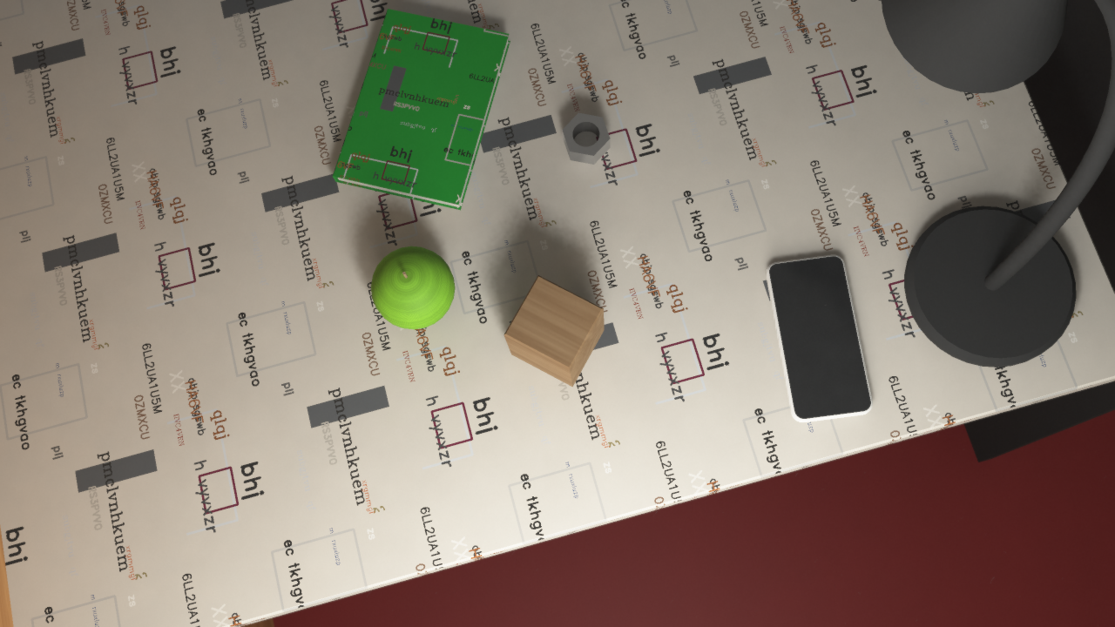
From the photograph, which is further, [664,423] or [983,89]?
[664,423]

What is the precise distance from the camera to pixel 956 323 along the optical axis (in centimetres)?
92.8

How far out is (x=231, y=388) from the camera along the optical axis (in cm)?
96.1

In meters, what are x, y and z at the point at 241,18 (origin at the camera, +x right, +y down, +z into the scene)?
(-0.305, -0.285, 1.057)

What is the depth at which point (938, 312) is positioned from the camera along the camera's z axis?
3.055 feet

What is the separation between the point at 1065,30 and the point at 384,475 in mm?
786

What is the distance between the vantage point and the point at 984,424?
156.6 cm

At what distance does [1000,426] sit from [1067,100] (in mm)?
552

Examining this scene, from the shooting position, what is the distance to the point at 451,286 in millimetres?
933

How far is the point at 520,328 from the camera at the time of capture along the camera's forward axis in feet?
2.911

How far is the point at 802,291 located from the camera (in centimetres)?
95.2

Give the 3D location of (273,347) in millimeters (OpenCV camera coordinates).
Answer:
(-252, 30, 970)

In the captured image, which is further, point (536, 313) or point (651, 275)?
point (651, 275)

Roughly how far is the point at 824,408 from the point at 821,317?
3.14 inches

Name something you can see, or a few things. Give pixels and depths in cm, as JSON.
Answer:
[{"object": "nut", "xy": [586, 125], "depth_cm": 99.8}, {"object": "phone", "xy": [818, 339], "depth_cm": 94.0}]

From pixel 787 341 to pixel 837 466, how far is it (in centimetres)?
76.1

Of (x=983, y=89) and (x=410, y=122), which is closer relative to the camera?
(x=983, y=89)

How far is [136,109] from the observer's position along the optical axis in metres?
1.037
